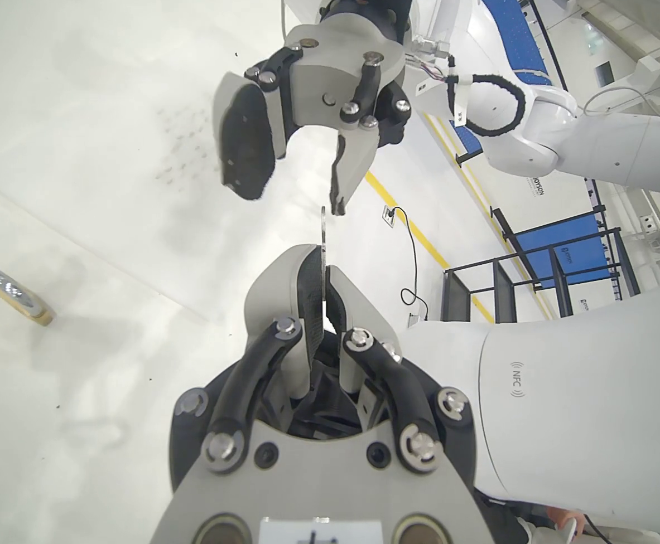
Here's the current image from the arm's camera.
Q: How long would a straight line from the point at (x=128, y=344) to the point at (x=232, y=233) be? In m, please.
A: 0.141 meters
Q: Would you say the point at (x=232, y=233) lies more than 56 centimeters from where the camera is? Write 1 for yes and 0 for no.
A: 0
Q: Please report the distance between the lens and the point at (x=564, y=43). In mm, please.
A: 2893 millimeters
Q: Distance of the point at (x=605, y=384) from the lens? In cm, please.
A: 23.0 centimeters
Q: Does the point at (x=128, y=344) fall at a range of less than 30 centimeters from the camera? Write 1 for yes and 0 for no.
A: 1
